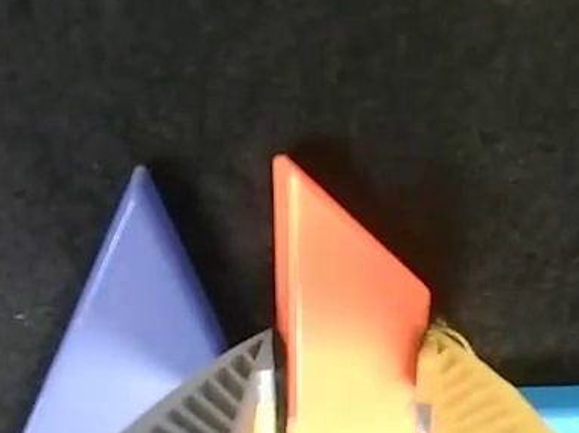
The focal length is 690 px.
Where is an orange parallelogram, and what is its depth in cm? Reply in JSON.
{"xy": [353, 309], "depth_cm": 11.2}
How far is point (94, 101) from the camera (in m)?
0.098
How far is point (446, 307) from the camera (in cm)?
11.8
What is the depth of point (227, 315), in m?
0.115
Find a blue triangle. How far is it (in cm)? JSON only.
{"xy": [143, 331], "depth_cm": 11.2}
